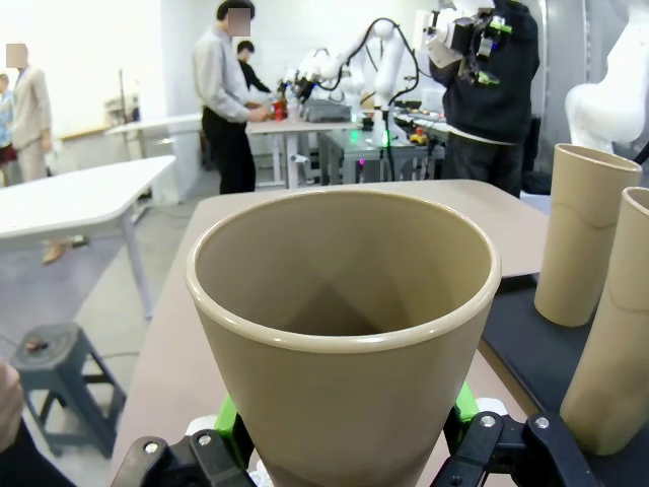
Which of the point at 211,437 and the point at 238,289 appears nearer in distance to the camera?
the point at 211,437

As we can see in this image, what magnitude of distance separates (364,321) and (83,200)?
886 mm

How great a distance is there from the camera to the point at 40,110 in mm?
2057

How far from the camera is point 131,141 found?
3190 millimetres

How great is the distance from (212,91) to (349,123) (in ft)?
2.495

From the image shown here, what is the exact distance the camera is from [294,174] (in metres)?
1.927

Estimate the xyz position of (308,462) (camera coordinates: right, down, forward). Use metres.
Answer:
(-0.004, 0.055, 0.084)

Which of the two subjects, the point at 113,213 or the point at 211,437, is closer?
the point at 211,437

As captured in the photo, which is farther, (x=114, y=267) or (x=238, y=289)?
(x=114, y=267)

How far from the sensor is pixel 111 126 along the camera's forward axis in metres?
3.458

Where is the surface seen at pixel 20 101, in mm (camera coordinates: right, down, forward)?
(-2294, -1120, 1952)

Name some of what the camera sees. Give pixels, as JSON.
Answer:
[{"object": "cup", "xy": [346, 336]}]

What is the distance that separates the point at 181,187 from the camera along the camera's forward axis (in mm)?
3530

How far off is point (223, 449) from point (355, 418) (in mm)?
41

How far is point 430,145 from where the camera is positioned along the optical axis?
6.513ft

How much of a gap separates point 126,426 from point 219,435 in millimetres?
180

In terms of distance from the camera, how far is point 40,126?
2.096 metres

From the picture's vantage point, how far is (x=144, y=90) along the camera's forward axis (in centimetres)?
292.5
